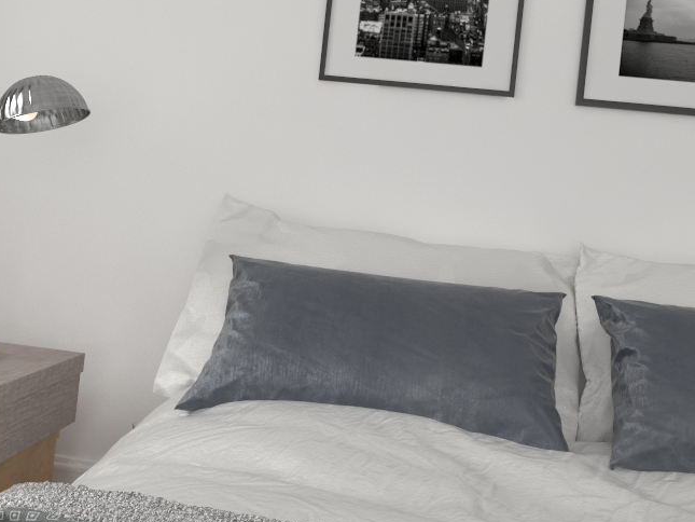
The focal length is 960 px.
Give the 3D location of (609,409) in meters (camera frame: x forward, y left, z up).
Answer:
(2.21, -0.59, -0.33)

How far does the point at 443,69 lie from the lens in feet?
8.66

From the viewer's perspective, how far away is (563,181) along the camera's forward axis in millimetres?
2629

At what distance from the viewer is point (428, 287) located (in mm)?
2212

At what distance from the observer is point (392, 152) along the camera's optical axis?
2.67m

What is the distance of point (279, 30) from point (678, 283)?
49.8 inches

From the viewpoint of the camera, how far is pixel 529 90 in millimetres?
2626

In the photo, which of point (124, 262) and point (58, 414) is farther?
point (124, 262)

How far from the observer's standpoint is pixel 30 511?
42.6 inches

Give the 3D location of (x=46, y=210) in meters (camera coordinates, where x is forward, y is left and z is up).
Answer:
(2.77, 0.88, 0.15)

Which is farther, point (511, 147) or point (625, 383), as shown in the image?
point (511, 147)

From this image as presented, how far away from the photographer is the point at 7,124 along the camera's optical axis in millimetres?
2254

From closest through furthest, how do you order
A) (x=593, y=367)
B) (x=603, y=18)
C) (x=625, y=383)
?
(x=625, y=383)
(x=593, y=367)
(x=603, y=18)

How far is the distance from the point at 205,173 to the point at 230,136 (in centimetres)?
13

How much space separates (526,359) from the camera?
2.06 metres

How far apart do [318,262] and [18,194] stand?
3.28 ft

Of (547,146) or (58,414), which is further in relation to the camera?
(547,146)

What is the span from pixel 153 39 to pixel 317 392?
4.12ft

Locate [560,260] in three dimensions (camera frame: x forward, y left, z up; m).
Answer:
(2.55, -0.56, 0.00)

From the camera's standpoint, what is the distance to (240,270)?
2300mm

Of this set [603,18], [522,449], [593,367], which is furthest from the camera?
[603,18]

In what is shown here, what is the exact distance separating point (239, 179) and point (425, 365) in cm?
95

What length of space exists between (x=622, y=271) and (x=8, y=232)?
5.69 ft
